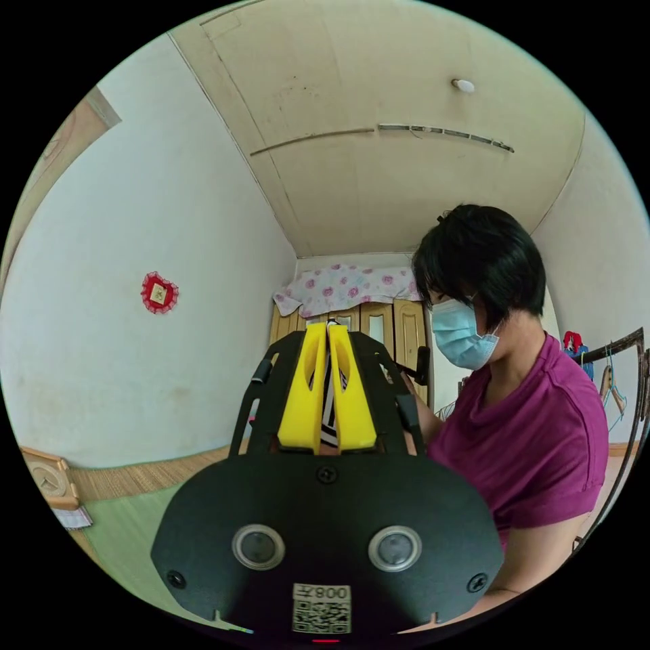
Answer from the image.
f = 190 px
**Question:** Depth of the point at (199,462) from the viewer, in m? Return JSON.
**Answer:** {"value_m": 1.37}

